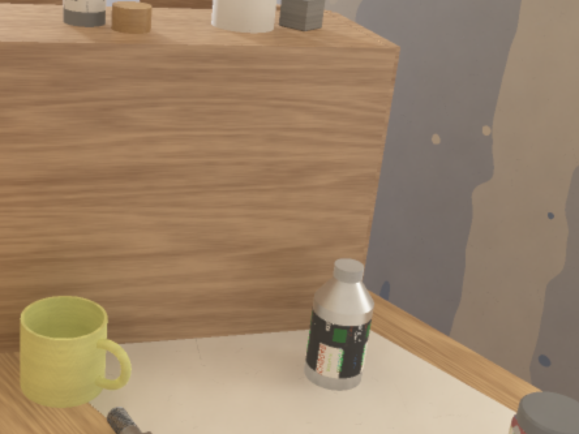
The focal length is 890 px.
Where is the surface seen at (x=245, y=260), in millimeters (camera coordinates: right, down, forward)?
(-49, 47, 980)

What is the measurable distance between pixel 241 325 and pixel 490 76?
51.2 centimetres

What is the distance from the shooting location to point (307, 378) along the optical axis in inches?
37.66

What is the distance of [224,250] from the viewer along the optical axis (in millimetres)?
966

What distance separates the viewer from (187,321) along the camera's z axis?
0.987 metres

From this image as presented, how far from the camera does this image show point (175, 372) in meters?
0.936

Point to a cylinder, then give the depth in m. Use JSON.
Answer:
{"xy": [131, 17], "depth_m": 0.866}

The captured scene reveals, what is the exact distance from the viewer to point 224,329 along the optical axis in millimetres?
1009

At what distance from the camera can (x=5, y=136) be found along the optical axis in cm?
83.0

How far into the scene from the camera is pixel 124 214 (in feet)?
2.977

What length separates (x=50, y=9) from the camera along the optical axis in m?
0.939

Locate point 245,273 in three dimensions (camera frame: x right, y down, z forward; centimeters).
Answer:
(-4.9, 6.2, 98.7)
